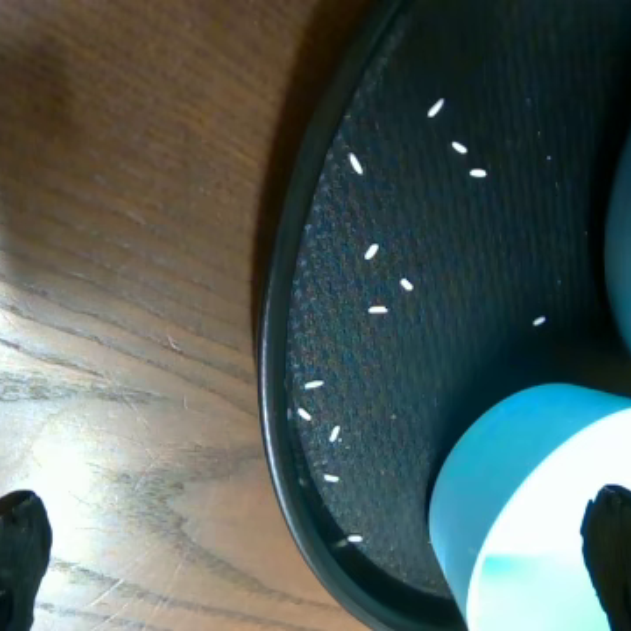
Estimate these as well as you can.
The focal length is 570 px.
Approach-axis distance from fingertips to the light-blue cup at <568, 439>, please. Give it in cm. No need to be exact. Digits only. 9
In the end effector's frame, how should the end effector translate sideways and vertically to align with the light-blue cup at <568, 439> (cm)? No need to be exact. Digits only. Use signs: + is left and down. (-9, 5)
